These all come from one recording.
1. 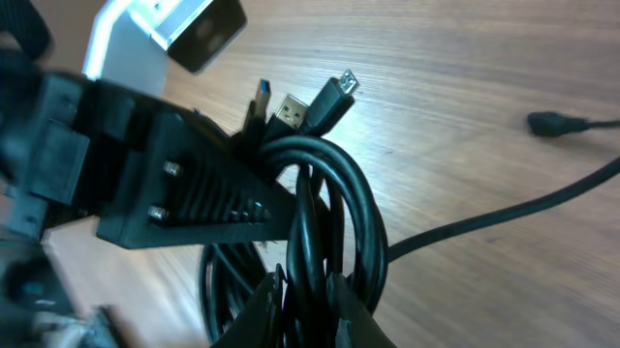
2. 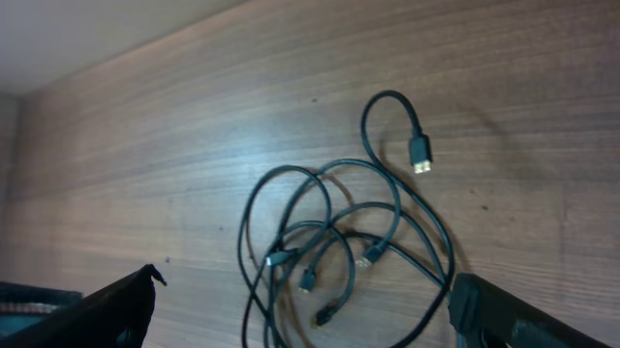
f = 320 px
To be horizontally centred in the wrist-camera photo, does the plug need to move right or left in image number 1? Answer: left
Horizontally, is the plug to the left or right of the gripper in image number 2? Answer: right
